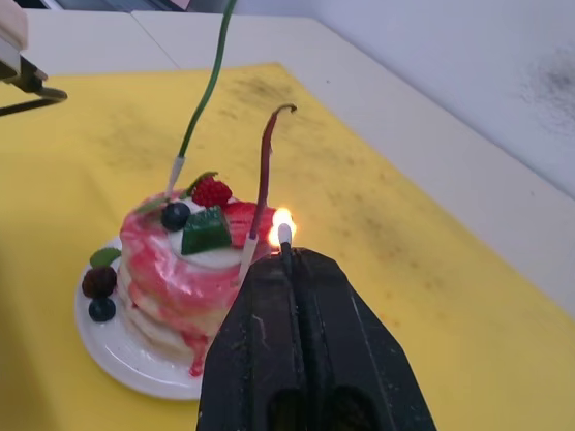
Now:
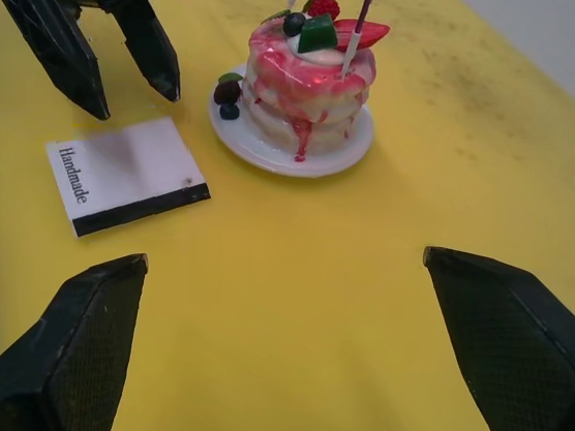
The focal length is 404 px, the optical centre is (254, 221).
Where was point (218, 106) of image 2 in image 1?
[88, 302]
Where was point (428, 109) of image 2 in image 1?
[341, 264]
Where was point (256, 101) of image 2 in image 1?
[134, 306]
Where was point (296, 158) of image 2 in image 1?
[191, 371]
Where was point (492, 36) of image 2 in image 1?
[390, 170]
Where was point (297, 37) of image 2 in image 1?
[180, 234]
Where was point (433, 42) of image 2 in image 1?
[336, 181]
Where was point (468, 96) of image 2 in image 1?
[379, 243]
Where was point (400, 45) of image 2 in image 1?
[304, 187]
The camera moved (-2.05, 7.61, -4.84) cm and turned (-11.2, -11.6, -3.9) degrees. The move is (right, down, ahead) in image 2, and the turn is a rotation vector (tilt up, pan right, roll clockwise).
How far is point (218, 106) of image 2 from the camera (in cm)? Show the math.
Same point in image 1: (88, 302)
Lens distortion: small
Corrected for the turn = (88, 302) rotated by (11.2, 11.6, 3.9) degrees = (177, 212)
Shift in y = 212 − 106 = 106 px
Pixels from centre = 212 − 221 = -9 px
Depth = (focal length × move down − pixels from centre × move ahead) ÷ shift = (404 × 7.61 − (-9) × (-4.84)) ÷ 106 = (3074.44 − 43.56) ÷ 106 = 3030.88 ÷ 106 = 28.6 cm
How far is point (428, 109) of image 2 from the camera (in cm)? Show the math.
Same point in image 1: (341, 264)
Lens distortion: small
Corrected for the turn = (341, 264) rotated by (11.2, 11.6, 3.9) degrees = (431, 194)
Shift in y = 194 − 109 = 85 px
Pixels from centre = 194 − 221 = -27 px
Depth = (focal length × move down − pixels from centre × move ahead) ÷ shift = (404 × 7.61 − (-27) × (-4.84)) ÷ 85 = (3074.44 − 130.68) ÷ 85 = 2943.76 ÷ 85 = 34.6 cm
